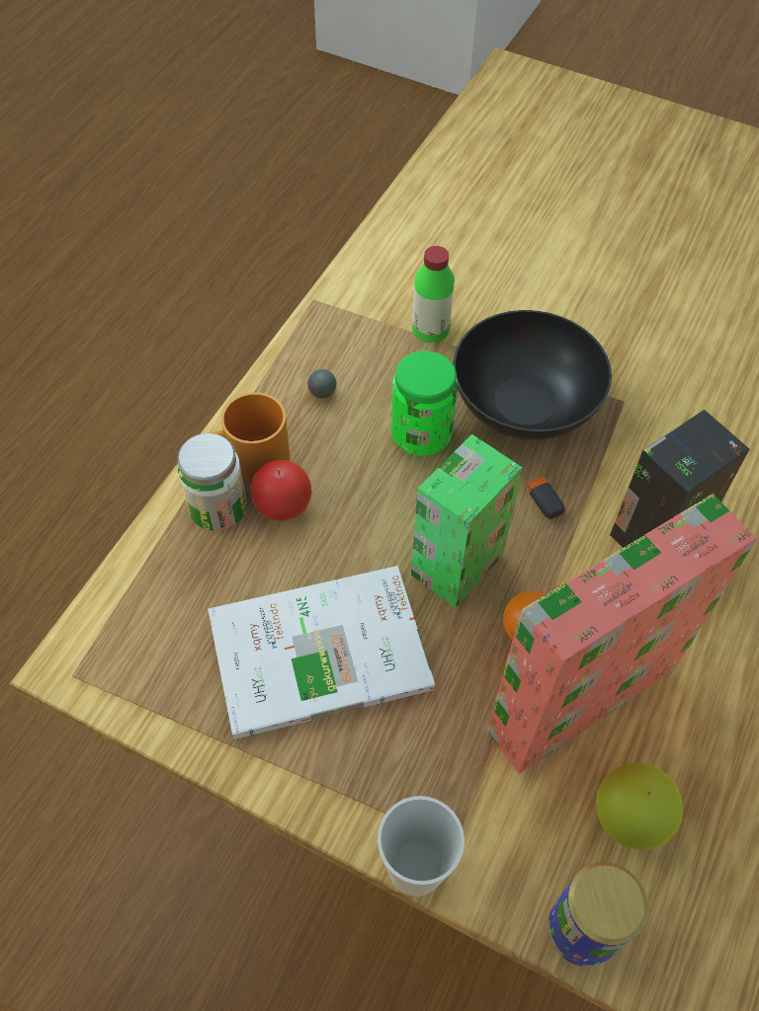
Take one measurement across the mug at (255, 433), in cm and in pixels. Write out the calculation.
True span ≈ 8.6 cm
Endpoints: (233, 399), (274, 460)
Span in pixels = sqrt((274 - 233)^2 + (460 - 399)^2) = 73 px
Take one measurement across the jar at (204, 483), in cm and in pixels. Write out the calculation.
True span ≈ 6.5 cm
Endpoints: (183, 489), (241, 474)
Span in pixels = sqrt((241 - 183)^2 + (489 - 474)^2) = 60 px
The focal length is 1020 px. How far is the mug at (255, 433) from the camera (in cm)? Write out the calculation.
Distance from the camera = focal length * true span / span in pixels = 1020 * 8.6 / 73 = 120.2 cm
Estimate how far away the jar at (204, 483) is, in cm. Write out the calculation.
Distance from the camera = focal length * true span / span in pixels = 1020 * 6.5 / 60 = 110.5 cm
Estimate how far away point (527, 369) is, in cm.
130.0
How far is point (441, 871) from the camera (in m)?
0.96
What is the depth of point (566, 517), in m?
1.19
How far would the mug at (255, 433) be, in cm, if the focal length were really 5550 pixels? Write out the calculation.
Distance from the camera = focal length * true span / span in pixels = 5550 * 8.6 / 73 = 653.8 cm
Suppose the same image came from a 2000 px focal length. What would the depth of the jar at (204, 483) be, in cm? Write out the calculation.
Distance from the camera = focal length * true span / span in pixels = 2000 * 6.5 / 60 = 216.7 cm
